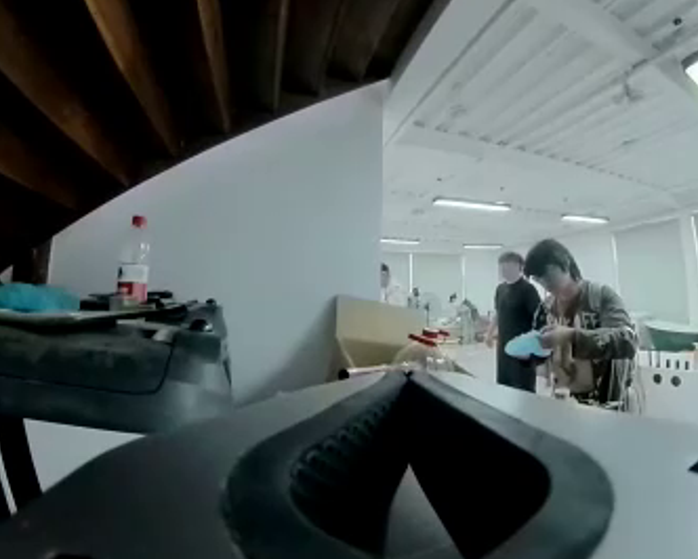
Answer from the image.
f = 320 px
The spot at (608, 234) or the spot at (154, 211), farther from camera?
The farther one is the spot at (608, 234).
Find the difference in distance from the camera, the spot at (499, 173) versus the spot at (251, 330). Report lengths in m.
Around 1.68 metres, I think.
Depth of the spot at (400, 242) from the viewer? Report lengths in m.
About 4.97 metres from the camera.
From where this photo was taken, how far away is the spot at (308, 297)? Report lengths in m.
Approximately 1.71 metres.
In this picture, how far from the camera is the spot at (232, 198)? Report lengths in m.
Around 1.58 metres.
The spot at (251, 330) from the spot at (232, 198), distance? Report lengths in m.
approx 0.67 metres
